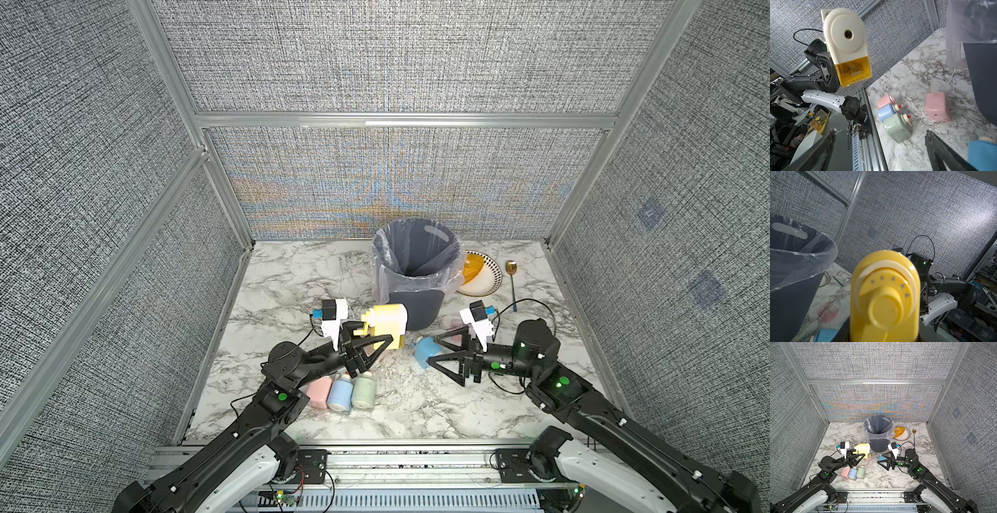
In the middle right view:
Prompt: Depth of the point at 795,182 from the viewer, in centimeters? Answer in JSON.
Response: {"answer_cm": 43.9}

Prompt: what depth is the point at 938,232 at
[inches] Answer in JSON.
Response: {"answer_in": 25.7}

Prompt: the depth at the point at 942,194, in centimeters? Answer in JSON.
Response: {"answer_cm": 62.9}

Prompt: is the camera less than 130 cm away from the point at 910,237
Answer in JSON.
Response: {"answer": true}

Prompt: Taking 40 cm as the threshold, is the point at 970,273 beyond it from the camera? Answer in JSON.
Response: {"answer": true}

